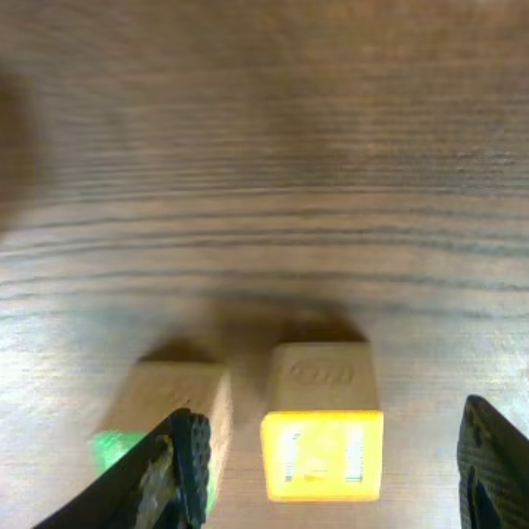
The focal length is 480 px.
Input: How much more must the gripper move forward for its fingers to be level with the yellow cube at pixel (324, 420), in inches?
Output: 0.9
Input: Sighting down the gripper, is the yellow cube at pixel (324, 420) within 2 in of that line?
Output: yes
